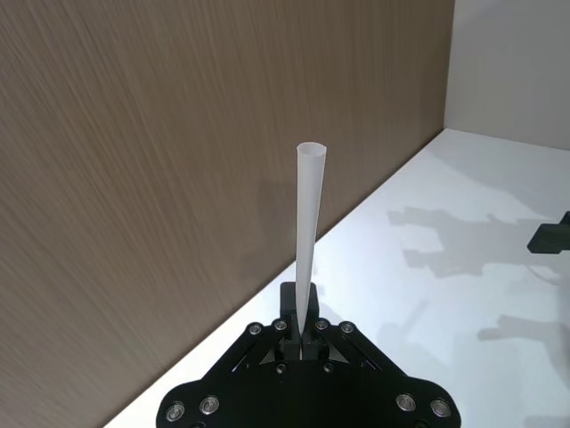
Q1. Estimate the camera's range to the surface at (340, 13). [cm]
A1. 40.7 cm

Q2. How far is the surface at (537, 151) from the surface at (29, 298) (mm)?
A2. 762 mm

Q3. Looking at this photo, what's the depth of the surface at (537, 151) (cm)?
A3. 62.1 cm

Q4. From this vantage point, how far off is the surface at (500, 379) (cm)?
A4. 33.4 cm

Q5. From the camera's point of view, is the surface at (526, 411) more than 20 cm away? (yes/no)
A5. Yes

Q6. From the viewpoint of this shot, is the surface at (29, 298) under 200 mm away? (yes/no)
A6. No

